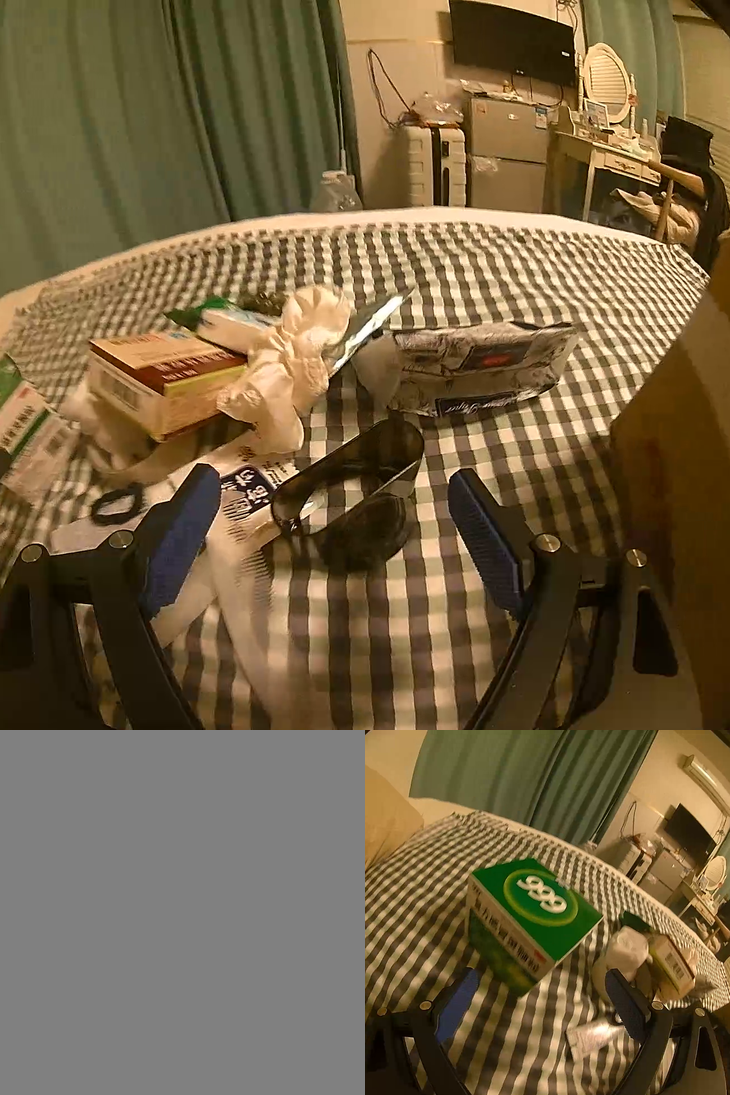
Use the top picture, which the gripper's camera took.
> Tell me the distance from the camera to the white printed bag at 246,489.
167 millimetres.
> Tell me the distance from the camera to the silver foil strip at 370,326.
208 millimetres.
> Tell me the distance from the camera to the spot at 497,131.
1227 millimetres.
> Tell me the distance from the camera to the spot at 460,358.
175 millimetres.
